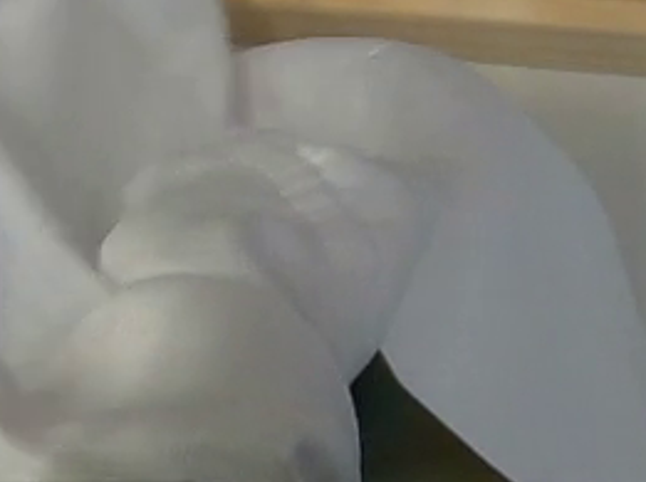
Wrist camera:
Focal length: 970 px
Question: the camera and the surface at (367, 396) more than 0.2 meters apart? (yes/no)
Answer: no

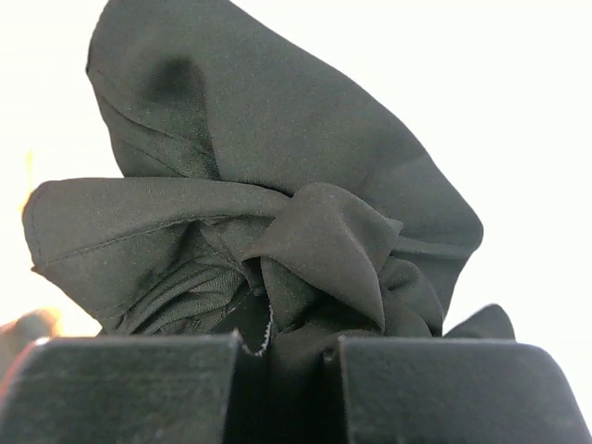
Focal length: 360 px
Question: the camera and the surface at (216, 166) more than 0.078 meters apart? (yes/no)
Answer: yes

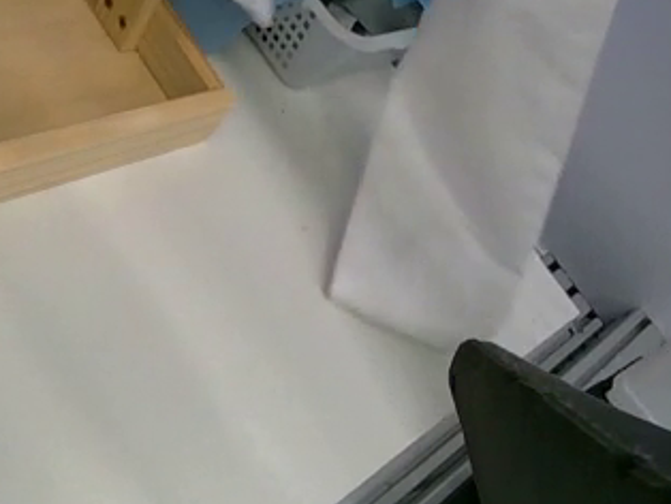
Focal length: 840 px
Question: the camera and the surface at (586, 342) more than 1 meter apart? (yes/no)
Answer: no

